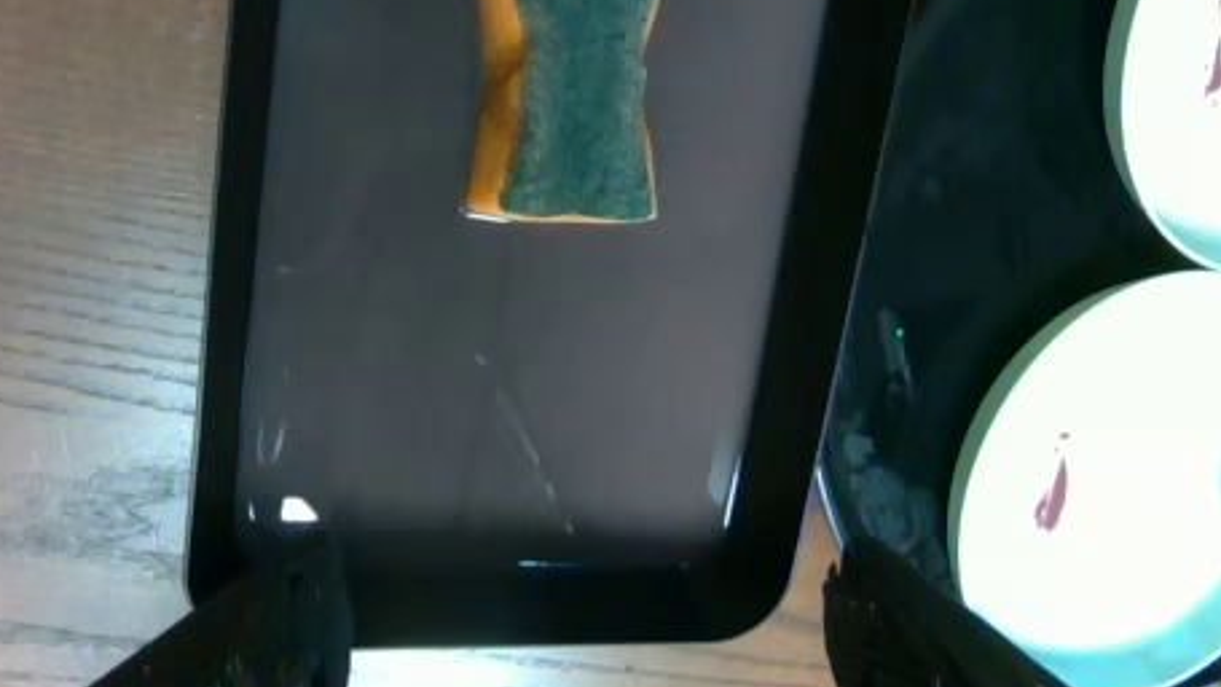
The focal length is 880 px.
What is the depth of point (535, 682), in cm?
31.9
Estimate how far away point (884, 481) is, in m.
0.339
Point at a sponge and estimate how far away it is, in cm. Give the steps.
Position in the image: (570, 60)
Endpoints: (482, 56), (645, 62)
Span in pixels = sqrt((645 - 482)^2 + (62 - 56)^2) = 163 px
Physical span: about 4.9 cm
Depth = focal length * physical span / span in pixels = 880 * 4.9 / 163 = 26.5 cm
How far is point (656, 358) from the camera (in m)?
0.304
